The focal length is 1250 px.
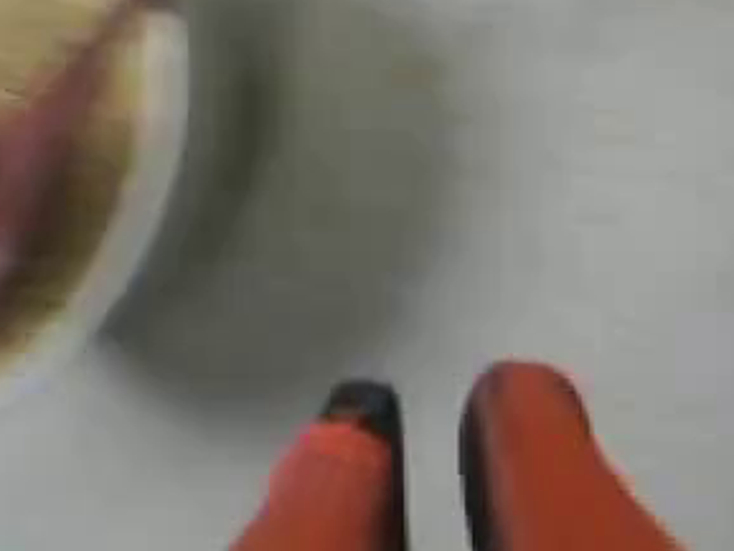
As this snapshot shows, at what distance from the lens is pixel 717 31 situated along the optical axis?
0.235 metres

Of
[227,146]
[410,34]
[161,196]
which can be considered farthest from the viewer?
[227,146]

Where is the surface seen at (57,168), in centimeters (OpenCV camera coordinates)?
(-6.4, -2.2, 26.0)

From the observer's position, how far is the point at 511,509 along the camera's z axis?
9.9 centimetres

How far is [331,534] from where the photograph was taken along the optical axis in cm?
9.1

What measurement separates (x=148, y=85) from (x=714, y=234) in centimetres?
11.6

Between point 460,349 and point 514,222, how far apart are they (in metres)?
0.029

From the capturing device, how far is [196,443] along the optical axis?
0.298 meters

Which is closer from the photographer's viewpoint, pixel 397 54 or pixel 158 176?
pixel 158 176

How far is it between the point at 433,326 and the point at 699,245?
0.060 meters

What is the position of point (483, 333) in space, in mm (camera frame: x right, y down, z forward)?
(24, 12, 262)

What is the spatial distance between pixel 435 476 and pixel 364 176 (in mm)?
66

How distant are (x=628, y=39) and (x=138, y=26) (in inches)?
3.88

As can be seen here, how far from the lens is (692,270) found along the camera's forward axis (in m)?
0.239

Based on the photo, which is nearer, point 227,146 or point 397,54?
point 397,54

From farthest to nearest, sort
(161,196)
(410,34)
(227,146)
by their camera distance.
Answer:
(227,146)
(410,34)
(161,196)

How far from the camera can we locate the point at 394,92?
27.1 centimetres

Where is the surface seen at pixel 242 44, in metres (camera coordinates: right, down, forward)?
(-0.029, -0.054, 0.291)

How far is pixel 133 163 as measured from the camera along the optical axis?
0.834 ft

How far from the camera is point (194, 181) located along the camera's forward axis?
0.298 m

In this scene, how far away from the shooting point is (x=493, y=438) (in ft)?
0.351

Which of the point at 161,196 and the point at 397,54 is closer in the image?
the point at 161,196

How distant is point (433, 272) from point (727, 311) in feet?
0.206
